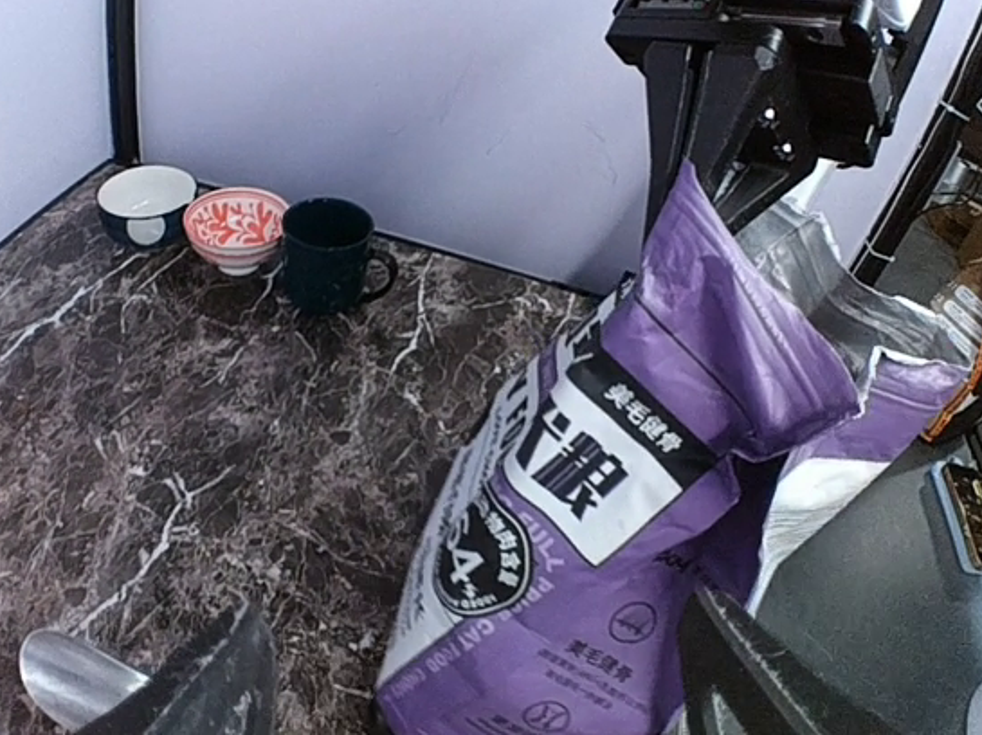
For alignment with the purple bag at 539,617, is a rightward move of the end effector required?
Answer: Yep
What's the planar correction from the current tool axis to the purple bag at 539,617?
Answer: 1.0 in right / 4.1 in down
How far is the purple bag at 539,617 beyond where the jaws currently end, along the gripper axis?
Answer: About 3.3 in
